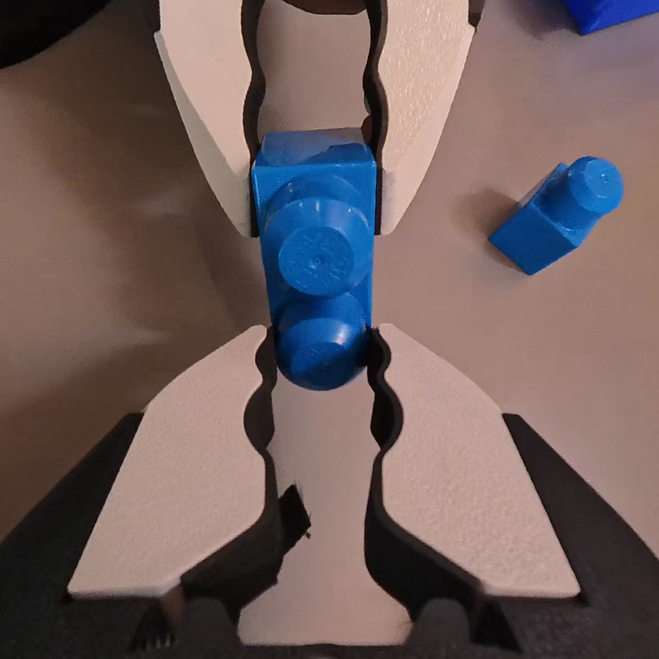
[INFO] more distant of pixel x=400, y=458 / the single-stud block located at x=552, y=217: The single-stud block located at x=552, y=217
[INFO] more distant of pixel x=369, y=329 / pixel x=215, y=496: Pixel x=369, y=329
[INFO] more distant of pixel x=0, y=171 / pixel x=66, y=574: Pixel x=0, y=171
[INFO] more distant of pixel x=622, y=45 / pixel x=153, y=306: Pixel x=622, y=45
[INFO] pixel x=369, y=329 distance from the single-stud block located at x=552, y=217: 14cm
